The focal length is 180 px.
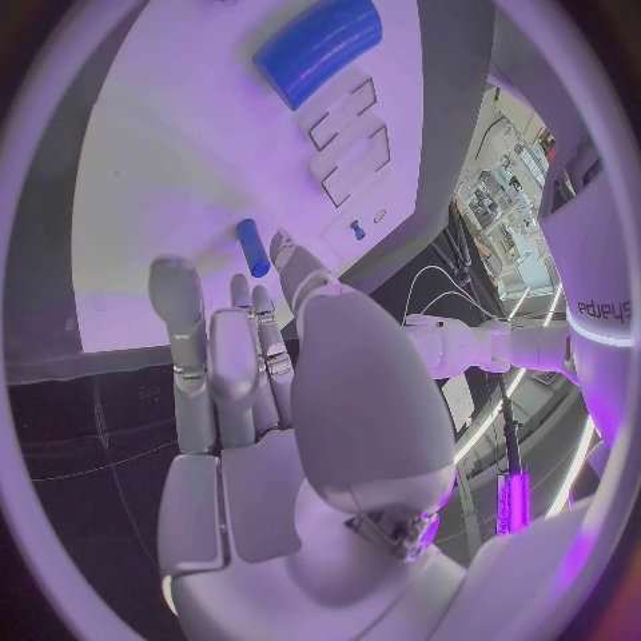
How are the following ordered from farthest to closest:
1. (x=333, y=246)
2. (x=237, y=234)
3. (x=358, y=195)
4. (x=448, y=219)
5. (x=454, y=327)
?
(x=448, y=219), (x=454, y=327), (x=333, y=246), (x=358, y=195), (x=237, y=234)

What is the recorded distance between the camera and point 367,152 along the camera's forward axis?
0.407 feet

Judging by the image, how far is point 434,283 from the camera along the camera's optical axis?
25.35 inches

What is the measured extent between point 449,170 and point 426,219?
147 mm

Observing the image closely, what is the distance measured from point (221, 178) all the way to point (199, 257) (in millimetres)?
66

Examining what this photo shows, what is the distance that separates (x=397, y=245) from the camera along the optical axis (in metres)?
0.409

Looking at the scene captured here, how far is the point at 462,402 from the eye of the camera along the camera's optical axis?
948 millimetres

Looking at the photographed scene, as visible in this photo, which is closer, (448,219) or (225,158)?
(225,158)

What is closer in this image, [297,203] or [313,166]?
[313,166]

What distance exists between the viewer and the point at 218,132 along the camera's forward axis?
0.077 meters

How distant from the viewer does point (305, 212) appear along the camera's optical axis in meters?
0.175

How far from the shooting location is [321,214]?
0.189 metres

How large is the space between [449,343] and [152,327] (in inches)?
19.53

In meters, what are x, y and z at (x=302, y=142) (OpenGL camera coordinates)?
(-0.009, 0.107, -0.111)

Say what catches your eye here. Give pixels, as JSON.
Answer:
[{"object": "thick cylinder", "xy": [319, 50]}]

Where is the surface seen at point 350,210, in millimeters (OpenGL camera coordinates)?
(45, 107, -202)

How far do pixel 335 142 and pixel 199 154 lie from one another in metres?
0.094

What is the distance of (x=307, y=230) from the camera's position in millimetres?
200
